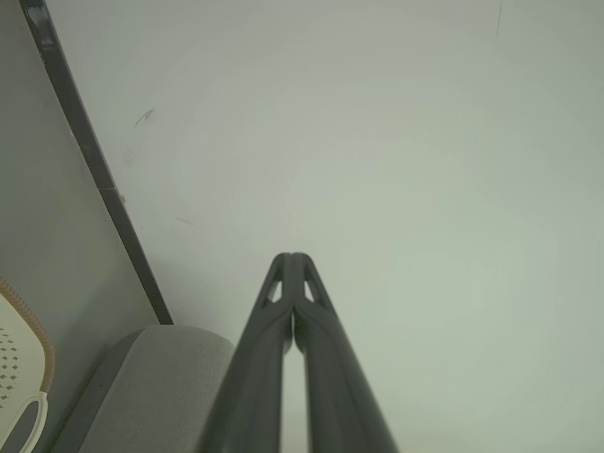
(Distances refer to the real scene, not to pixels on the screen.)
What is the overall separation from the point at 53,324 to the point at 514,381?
1455mm

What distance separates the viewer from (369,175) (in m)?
0.75

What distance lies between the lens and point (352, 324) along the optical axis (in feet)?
3.16

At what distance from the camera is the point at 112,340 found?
0.83 m

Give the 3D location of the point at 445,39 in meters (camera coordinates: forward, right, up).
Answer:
(0.619, 0.288, 0.375)

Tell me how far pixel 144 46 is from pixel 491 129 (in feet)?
2.54

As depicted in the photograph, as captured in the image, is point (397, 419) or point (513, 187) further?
point (397, 419)

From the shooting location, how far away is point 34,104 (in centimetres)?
62.0

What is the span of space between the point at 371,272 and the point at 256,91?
56.0cm

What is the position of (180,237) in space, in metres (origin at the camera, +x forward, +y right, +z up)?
(0.835, -0.337, -0.031)

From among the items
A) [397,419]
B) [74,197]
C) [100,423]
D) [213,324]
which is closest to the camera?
[100,423]

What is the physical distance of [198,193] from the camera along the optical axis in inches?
30.57

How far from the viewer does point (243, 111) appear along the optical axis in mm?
690

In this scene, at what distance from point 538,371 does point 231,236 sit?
117.8cm

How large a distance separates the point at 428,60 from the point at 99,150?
2.524ft

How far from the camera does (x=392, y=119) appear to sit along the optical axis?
69.5 cm

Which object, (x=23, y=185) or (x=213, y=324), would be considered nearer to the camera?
(x=23, y=185)

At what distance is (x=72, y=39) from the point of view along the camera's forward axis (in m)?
0.62

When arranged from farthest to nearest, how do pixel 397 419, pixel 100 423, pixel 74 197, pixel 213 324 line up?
pixel 397 419
pixel 213 324
pixel 74 197
pixel 100 423

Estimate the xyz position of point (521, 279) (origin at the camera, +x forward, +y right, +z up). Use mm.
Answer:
(827, 604, -147)

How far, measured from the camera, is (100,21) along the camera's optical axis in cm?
60.4

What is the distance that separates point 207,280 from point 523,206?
88.0cm

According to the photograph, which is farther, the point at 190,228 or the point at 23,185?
the point at 190,228
